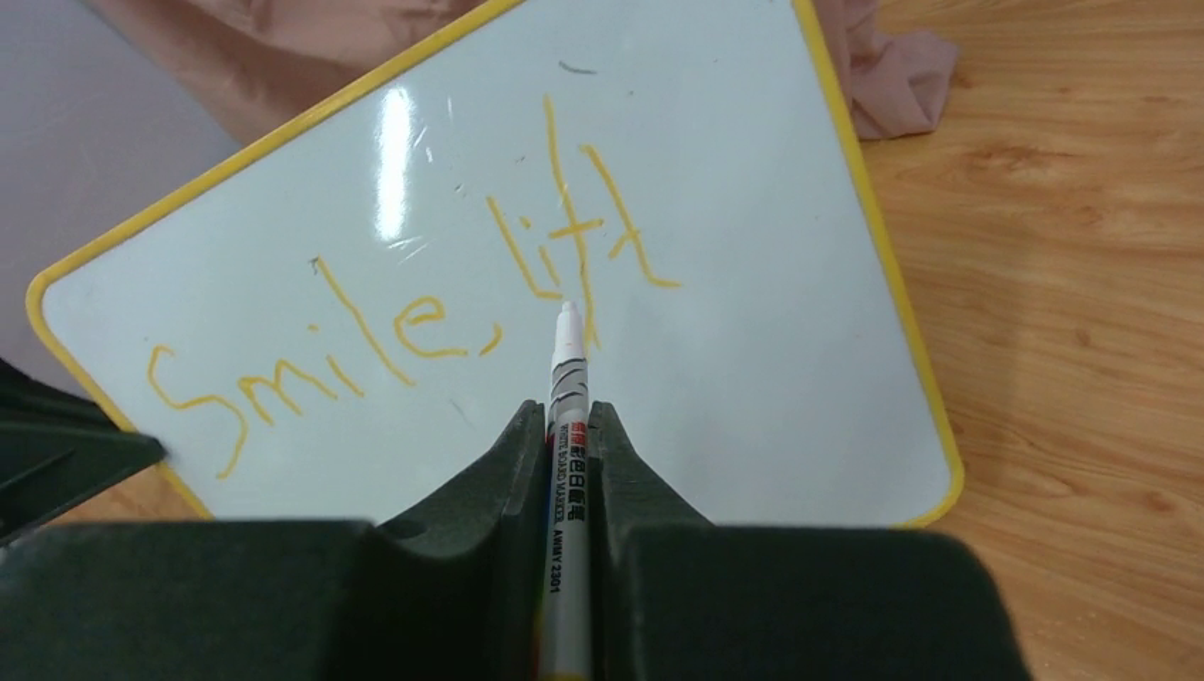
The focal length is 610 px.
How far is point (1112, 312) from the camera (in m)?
0.308
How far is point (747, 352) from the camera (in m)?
0.253
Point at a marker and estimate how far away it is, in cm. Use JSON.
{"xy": [565, 589], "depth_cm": 8.6}
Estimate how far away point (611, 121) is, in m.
0.223
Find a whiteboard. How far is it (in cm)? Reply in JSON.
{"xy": [595, 156], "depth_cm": 22.8}
